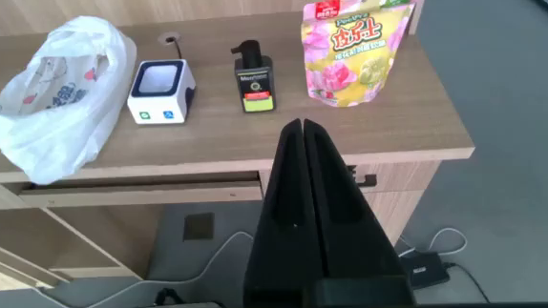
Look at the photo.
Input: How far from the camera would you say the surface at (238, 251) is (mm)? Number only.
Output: 1097
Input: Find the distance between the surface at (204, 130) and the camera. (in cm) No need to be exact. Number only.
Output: 57
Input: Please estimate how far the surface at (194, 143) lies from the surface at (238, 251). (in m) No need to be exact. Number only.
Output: 0.65
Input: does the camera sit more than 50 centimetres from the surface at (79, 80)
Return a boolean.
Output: True
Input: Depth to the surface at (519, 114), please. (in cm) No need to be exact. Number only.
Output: 149
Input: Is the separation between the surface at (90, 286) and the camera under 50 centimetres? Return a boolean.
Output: False
